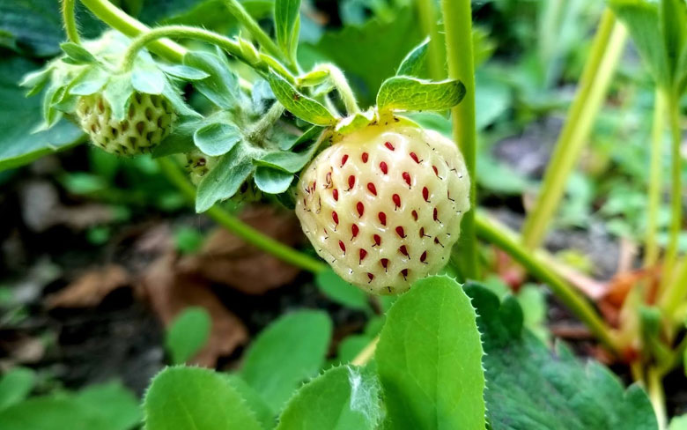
In terms of distance from the camera, does the unripe green strawberry seen at (384,205) exceed the green stalk seen at (577,126)? Yes or no? no
What depth does the camera see the green leaf seen at (286,355) at? 17.6 cm
Say the depth of the small green leaflet seen at (418,94). 12.9 cm
